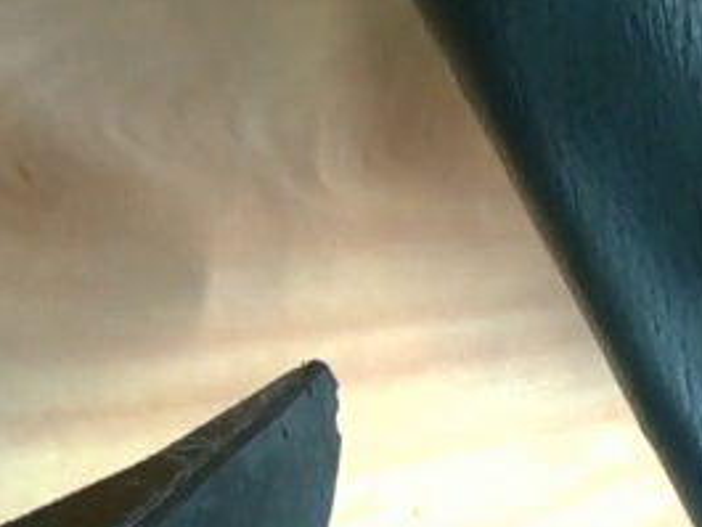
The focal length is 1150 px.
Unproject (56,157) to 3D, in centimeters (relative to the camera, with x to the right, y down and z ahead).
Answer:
(-3.2, -1.2, 14.2)

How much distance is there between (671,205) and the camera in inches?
5.22

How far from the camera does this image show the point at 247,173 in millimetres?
158

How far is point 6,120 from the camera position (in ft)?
0.446

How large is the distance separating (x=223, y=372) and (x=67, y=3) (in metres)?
0.063

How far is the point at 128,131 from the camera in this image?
0.475 ft

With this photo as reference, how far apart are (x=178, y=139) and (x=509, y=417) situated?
0.104 metres

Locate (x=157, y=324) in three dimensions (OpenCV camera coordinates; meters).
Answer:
(-0.025, 0.008, 0.164)

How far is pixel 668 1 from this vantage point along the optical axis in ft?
0.387

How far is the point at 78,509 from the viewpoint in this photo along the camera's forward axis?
0.341ft

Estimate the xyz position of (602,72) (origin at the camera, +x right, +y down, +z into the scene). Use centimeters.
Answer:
(2.7, -2.1, 12.1)

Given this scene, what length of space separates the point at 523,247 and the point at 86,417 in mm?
76

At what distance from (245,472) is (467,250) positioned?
85mm

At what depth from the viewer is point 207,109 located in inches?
5.86

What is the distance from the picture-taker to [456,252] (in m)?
0.190

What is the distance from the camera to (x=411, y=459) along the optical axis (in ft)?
0.706

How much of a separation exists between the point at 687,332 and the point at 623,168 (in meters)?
0.028
